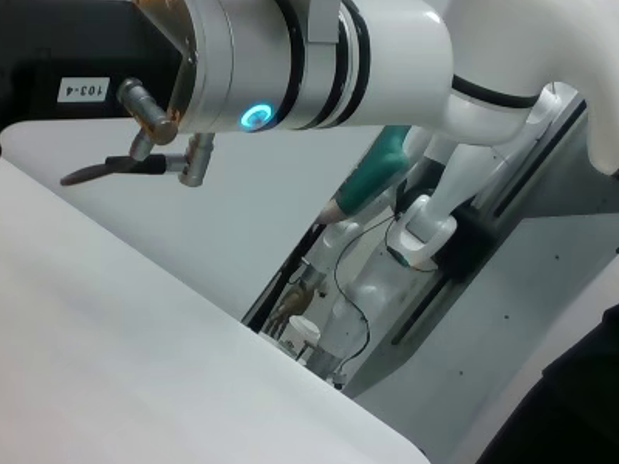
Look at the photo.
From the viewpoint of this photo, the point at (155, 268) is 783 mm away.
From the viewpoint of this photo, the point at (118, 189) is 803 mm away.
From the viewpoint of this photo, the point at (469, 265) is 1987 mm away.
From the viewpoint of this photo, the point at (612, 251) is 1990 mm away.
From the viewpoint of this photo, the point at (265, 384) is 716 mm away.
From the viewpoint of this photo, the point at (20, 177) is 770 mm away.
